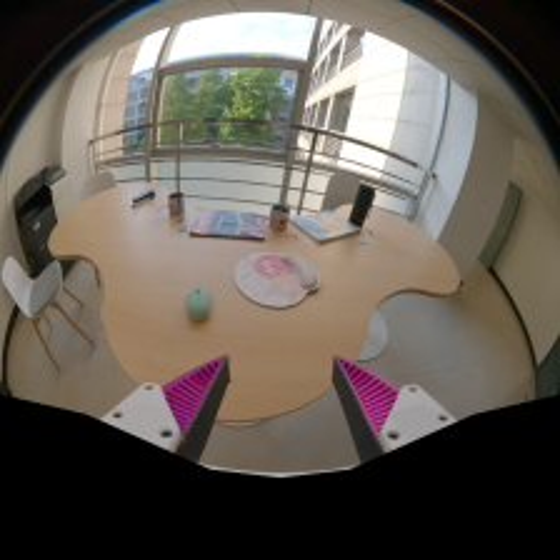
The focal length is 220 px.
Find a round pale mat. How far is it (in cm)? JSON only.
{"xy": [268, 278], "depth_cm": 61.6}
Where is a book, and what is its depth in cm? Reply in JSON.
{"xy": [331, 221], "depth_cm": 96.3}
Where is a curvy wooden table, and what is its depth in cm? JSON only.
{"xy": [151, 338], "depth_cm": 41.2}
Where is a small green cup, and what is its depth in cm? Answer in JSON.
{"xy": [201, 306], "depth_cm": 46.8}
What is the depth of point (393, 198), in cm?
216.5
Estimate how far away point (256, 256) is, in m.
0.68
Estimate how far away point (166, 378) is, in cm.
35.5
